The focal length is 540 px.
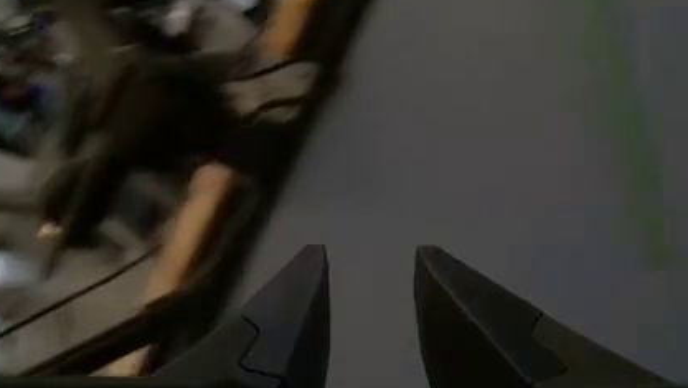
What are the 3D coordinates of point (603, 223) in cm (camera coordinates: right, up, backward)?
(11.2, -1.3, -23.6)

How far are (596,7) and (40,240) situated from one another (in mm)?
827

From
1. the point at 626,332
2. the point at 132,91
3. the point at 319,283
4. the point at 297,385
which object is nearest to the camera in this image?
the point at 297,385

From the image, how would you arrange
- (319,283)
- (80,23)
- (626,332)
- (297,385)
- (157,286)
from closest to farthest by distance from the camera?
(297,385) < (319,283) < (626,332) < (80,23) < (157,286)

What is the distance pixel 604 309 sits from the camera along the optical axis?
225 millimetres

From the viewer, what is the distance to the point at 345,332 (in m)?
0.34

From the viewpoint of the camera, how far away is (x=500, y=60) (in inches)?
12.16

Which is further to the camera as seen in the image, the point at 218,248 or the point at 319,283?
the point at 218,248

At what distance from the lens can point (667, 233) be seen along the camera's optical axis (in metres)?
0.21

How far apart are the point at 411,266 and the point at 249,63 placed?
0.31 meters

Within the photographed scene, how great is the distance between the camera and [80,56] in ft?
1.31

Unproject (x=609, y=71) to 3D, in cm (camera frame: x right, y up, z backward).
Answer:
(12.5, 5.8, -25.5)

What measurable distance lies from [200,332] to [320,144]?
0.640ft

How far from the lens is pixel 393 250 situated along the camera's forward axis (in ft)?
1.08

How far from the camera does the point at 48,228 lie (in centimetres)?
81.5

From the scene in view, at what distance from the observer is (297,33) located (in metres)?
0.49

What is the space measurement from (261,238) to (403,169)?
159 mm

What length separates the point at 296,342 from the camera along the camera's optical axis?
2.58 inches

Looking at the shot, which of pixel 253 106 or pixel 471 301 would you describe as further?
pixel 253 106

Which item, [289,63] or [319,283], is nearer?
[319,283]

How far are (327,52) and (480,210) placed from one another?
0.22 m

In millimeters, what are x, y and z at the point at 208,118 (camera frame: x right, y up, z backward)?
(-107, 60, -416)

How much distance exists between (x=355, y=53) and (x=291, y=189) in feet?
0.40
